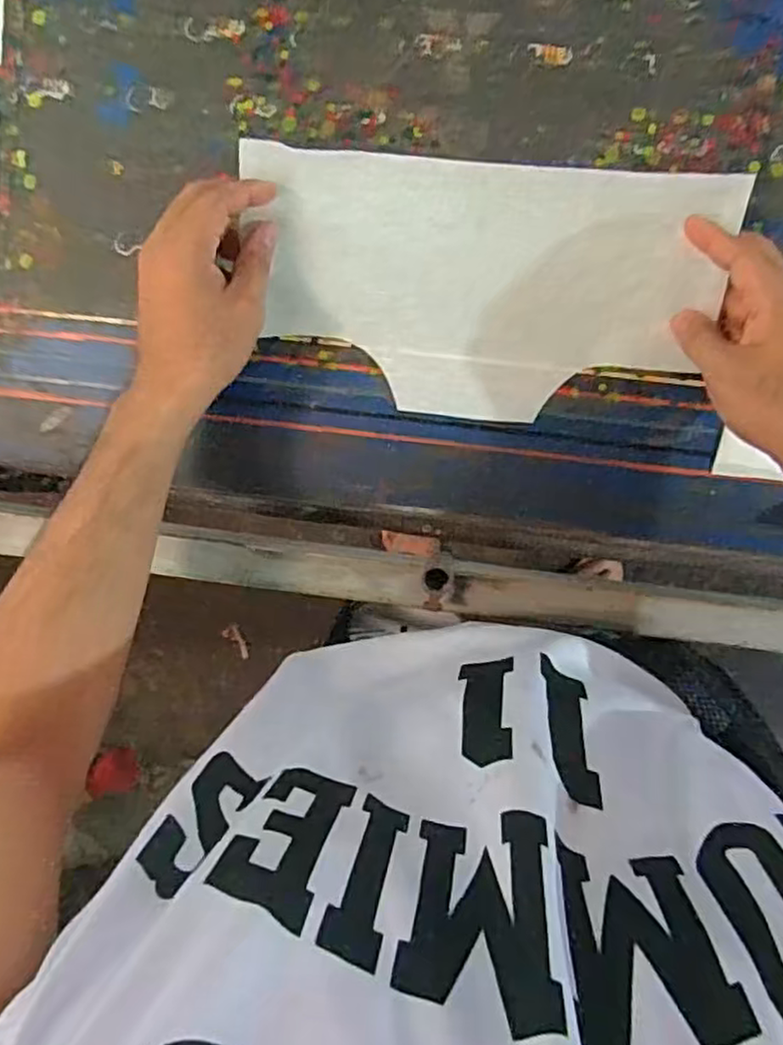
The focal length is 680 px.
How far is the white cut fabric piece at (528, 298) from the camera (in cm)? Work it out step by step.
Edge pixels: (238, 172), (746, 211)
Actual size: about 34.5 cm
Size in pixels = sqrt((746 - 238)^2 + (211 - 172)^2) = 509 px
Distance = focal length * actual size / size in pixels = 680 * 34.5 / 509 = 46.1 cm
